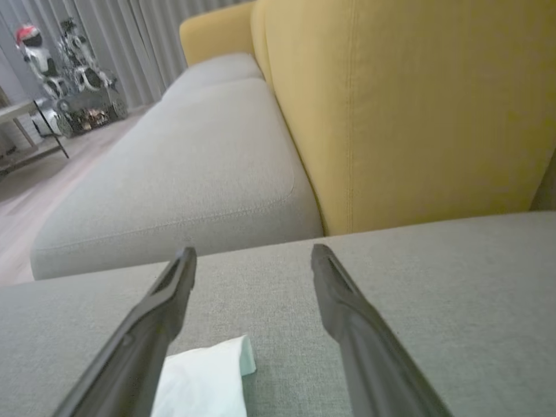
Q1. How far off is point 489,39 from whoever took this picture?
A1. Maybe 31.4 centimetres.

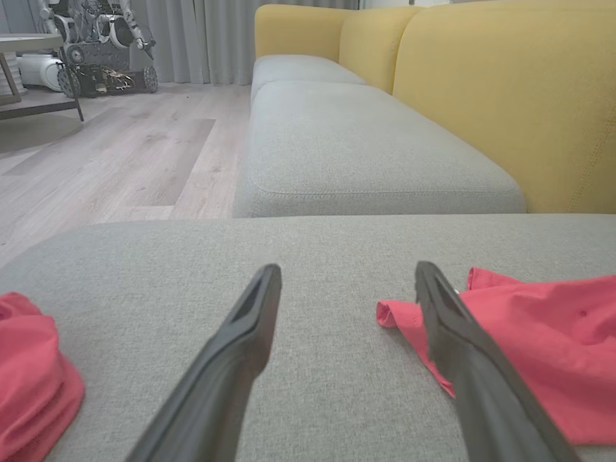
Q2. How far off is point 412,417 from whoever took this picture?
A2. Maybe 19.7 centimetres.

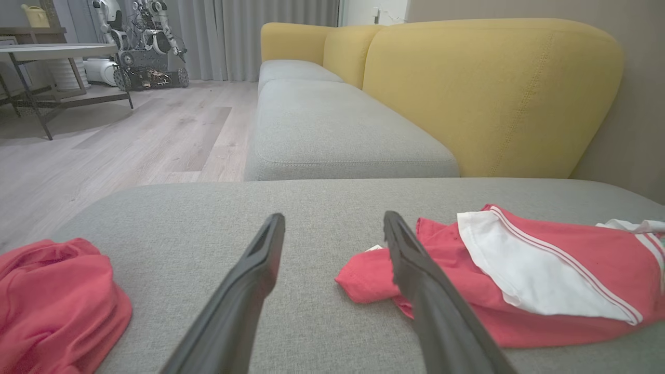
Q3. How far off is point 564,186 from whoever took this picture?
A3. Maybe 49.6 centimetres.

